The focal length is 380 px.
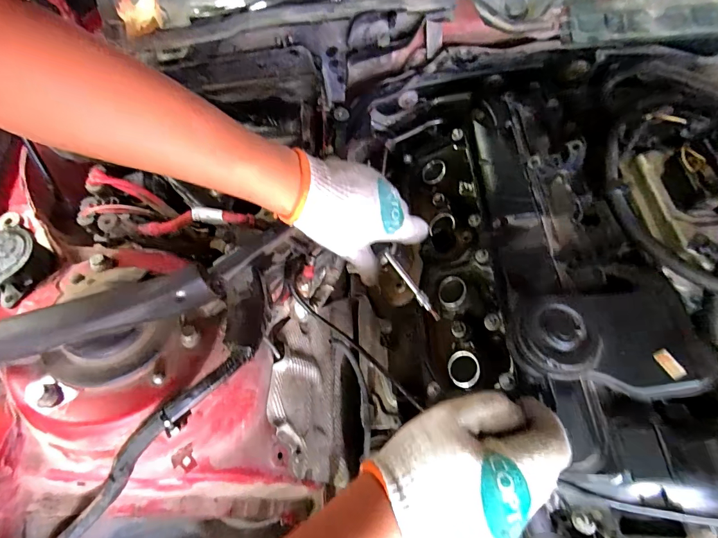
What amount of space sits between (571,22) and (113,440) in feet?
1.995

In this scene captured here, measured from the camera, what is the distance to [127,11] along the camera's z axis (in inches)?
19.36

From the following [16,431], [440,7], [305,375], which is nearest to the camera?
[16,431]

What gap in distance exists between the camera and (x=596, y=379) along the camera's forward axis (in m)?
0.318

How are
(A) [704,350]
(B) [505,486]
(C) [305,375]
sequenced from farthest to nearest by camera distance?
(C) [305,375] → (A) [704,350] → (B) [505,486]

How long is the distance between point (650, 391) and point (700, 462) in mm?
56

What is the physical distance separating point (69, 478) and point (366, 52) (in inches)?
21.92

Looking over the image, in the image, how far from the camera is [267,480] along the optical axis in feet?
1.516

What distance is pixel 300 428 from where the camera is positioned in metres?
0.525

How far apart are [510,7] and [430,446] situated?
49.1cm

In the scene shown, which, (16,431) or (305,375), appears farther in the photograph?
(305,375)

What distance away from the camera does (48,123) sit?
25.5 cm

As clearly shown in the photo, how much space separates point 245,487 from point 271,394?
106 millimetres

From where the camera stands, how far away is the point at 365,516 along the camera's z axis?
0.242 m

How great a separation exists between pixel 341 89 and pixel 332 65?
1.27 inches

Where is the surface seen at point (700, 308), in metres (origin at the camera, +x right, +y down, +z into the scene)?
(0.340, 0.039, 0.380)

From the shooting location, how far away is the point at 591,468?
0.293 metres

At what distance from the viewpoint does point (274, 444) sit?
474mm

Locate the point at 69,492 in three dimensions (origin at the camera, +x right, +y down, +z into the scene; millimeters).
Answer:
(-279, 215, 366)

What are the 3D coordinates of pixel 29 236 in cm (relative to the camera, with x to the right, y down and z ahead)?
(-32.9, -3.2, 38.1)

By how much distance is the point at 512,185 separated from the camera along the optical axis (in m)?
0.421

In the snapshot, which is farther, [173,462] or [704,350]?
[173,462]

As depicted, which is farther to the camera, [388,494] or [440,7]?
[440,7]
